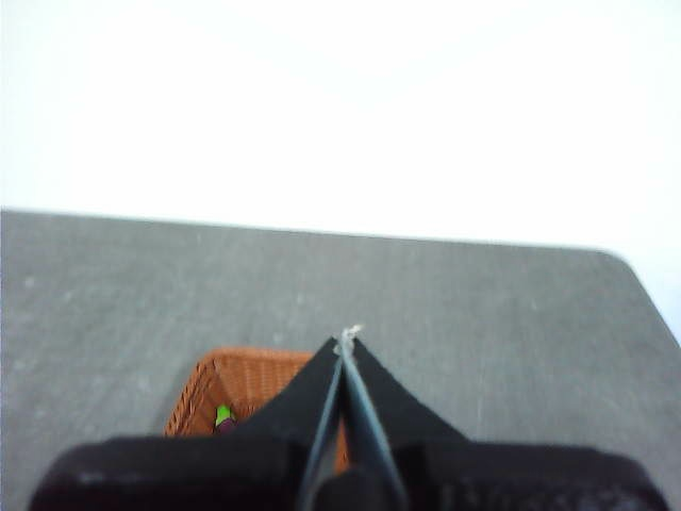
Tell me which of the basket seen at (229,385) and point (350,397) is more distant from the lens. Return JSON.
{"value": "basket seen at (229,385)"}
